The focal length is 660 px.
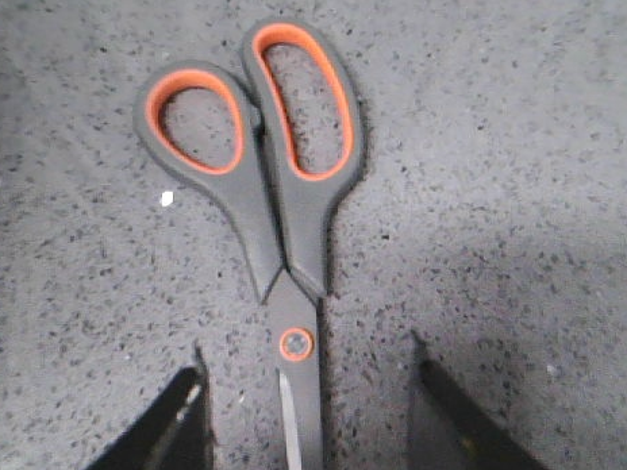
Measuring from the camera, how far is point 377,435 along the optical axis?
0.205 meters

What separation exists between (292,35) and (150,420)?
176 millimetres

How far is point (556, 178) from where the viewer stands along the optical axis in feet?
0.769

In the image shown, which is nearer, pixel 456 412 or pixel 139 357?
pixel 456 412

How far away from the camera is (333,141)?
0.770 feet

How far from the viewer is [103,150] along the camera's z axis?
0.757 feet

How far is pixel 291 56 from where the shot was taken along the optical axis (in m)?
0.243

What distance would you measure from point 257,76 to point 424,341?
0.107 metres

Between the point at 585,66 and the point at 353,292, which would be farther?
the point at 585,66

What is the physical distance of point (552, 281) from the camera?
0.730 ft

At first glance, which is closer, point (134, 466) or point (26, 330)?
point (134, 466)

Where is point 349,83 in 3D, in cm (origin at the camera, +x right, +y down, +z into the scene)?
(1.3, -5.3, 23.2)

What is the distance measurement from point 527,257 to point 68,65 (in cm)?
17.6

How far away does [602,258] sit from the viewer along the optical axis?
8.88 inches

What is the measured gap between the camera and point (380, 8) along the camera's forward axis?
0.831 feet

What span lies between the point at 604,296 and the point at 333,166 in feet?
0.330

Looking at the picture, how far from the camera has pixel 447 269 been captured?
0.730 feet

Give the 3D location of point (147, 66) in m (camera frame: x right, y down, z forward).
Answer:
(-0.060, -0.061, 0.241)

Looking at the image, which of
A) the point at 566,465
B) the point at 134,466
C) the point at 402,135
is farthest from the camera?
the point at 402,135

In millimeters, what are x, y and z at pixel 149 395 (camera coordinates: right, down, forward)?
(-51, 50, 206)

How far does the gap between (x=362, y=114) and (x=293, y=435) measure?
0.373ft

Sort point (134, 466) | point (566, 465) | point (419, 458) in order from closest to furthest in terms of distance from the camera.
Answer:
point (134, 466) < point (419, 458) < point (566, 465)

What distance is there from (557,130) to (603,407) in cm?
9.7
